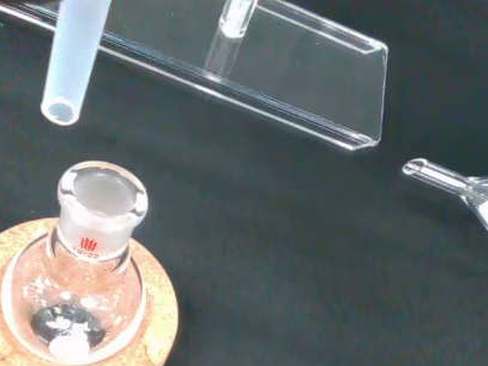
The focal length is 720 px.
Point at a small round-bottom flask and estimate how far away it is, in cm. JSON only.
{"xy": [73, 292], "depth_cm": 24.5}
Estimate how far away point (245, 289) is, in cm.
33.4
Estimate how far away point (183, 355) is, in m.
0.304
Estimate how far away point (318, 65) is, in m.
0.440
